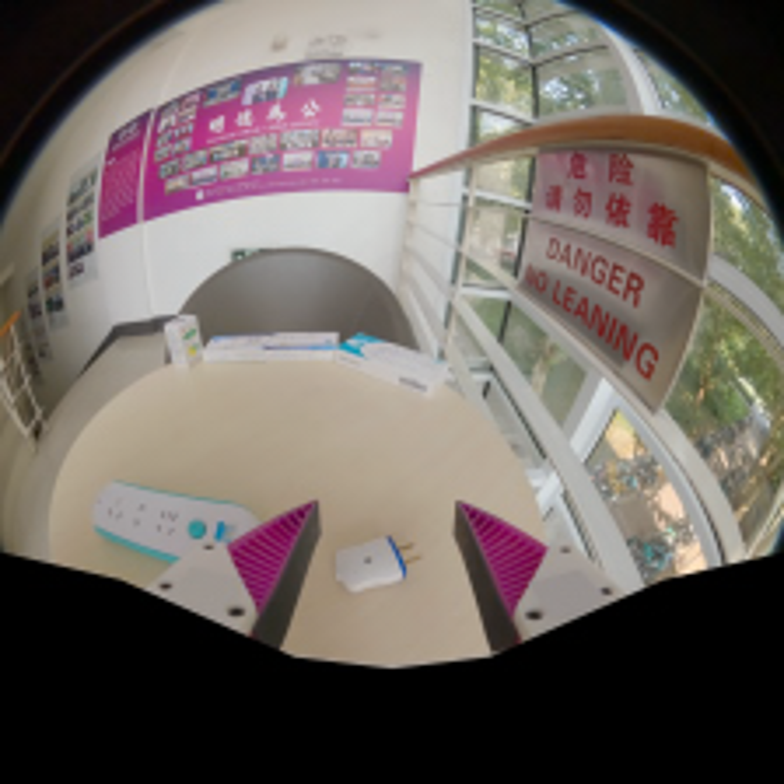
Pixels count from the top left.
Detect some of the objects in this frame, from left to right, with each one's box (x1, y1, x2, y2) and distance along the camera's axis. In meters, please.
1. small white box: [164, 315, 203, 368], 0.373 m
2. gray chair: [182, 248, 416, 350], 0.982 m
3. small white box: [203, 336, 266, 364], 0.425 m
4. small white box: [262, 332, 340, 360], 0.445 m
5. white power adapter: [336, 536, 420, 592], 0.203 m
6. small white box: [336, 336, 448, 396], 0.411 m
7. danger sign: [518, 220, 700, 410], 0.268 m

